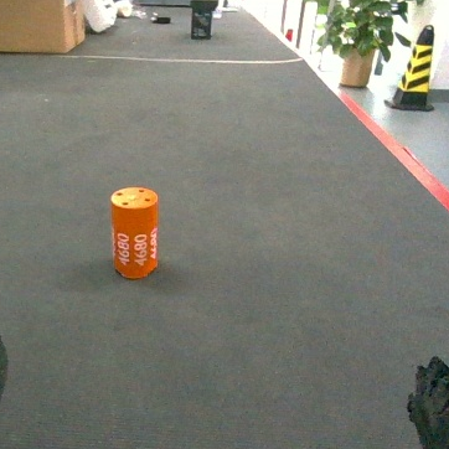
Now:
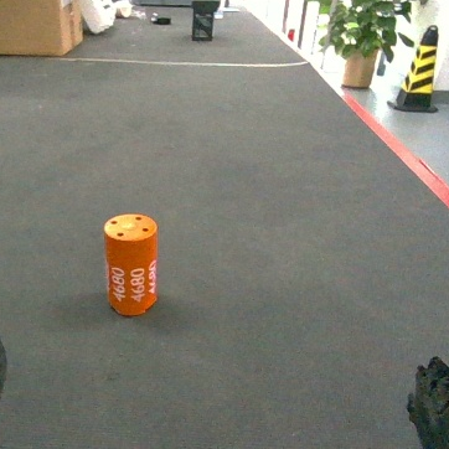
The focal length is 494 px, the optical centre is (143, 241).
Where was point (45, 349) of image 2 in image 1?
[58, 305]
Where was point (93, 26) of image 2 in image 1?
[95, 25]
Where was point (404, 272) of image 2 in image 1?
[383, 243]
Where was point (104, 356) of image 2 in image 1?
[111, 311]
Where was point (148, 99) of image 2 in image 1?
[148, 93]
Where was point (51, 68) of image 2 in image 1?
[55, 65]
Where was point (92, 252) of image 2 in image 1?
[98, 226]
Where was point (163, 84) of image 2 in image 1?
[163, 80]
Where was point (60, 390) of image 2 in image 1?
[72, 337]
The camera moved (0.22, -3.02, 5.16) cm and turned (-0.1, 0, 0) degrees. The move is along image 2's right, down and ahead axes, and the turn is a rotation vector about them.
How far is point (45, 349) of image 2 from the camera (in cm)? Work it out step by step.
Same point in image 1: (58, 305)
Lens distortion: small
Without the rotation = (58, 305) rotated by (0.1, 0, 0) degrees = (58, 304)
Disparity in y = 304 - 349 = -45 px
Pixels from centre = 304 - 241 = 63 px
Depth = (focal length * move down - pixels from centre * move ahead) / disparity = (494 * (-3.02) - 63 * 5.16) / (-45) = (-1491.88 - 325.08) / (-45) = -1816.96 / (-45) = 40.4 cm
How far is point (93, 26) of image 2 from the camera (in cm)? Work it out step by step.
Same point in image 1: (95, 25)
Lens distortion: small
Without the rotation = (95, 25) rotated by (0.1, 0, 0) degrees = (95, 24)
Disparity in x = 95 - 93 = 2 px, too small to triangulate
Depth ≈ 183.4 cm
